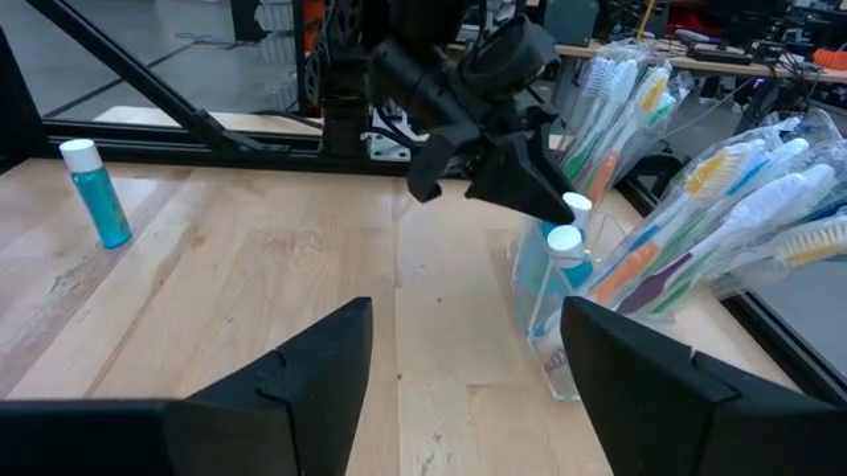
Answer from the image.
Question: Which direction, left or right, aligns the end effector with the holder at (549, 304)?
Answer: right

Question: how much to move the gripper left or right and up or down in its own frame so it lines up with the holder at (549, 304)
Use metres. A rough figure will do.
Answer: right by 0.08 m; down by 0.09 m

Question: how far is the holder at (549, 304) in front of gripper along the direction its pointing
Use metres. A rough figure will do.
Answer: roughly 0.17 m

